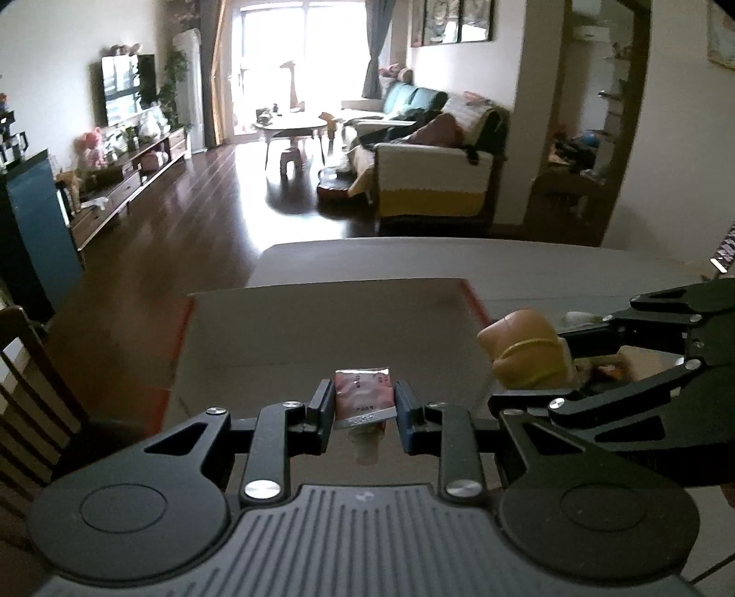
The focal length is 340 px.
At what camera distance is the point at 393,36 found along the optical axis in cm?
344.1

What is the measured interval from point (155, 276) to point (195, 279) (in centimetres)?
28.6

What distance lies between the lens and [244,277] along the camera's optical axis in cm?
181.5

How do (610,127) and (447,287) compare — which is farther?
(610,127)

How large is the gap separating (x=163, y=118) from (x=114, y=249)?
1.972 metres

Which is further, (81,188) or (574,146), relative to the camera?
(574,146)

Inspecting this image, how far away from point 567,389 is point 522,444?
74 millimetres

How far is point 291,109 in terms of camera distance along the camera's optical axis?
144.80 inches

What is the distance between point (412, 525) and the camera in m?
0.046

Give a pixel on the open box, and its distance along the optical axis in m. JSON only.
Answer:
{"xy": [322, 330], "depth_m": 0.353}

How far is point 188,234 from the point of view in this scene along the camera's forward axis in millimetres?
2151

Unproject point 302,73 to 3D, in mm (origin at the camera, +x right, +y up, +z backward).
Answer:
(-807, 3031, -3681)

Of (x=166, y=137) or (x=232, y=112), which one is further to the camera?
(x=232, y=112)

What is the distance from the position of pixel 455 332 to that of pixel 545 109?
212.3 centimetres

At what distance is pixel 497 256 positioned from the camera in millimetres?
587

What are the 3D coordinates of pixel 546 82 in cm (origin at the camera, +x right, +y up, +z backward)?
(113.5, 139.1, -158.4)

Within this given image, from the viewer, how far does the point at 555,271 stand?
564 millimetres

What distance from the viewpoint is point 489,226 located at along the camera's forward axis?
6.824ft
